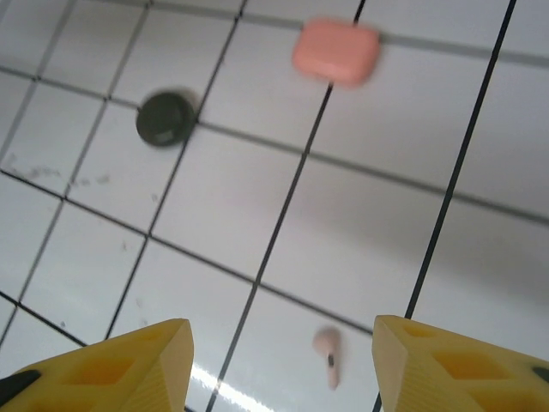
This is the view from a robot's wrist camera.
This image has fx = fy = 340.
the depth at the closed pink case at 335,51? around 23.5 centimeters
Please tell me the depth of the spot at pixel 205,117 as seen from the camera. around 27.9 centimeters
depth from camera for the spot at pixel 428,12 around 24.3 centimeters
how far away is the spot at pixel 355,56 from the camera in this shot around 23.0 centimeters
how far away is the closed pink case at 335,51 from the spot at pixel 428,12 around 7.6 centimeters
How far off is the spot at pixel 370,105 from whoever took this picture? around 24.2 centimeters
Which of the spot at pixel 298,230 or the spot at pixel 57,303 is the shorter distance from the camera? the spot at pixel 298,230
